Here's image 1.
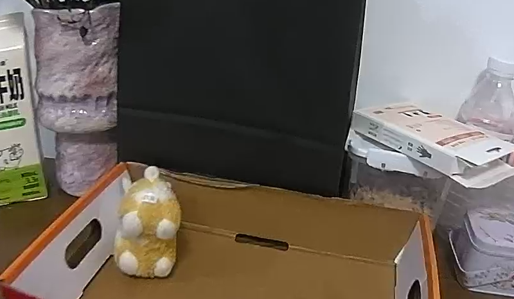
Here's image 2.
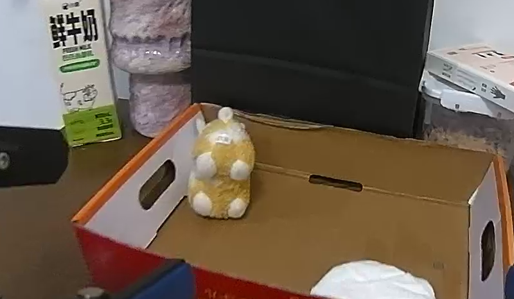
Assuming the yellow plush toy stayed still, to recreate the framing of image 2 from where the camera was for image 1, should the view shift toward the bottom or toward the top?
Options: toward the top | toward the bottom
toward the bottom
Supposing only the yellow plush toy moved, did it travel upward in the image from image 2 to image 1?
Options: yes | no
no
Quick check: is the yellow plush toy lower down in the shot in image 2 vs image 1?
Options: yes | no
no
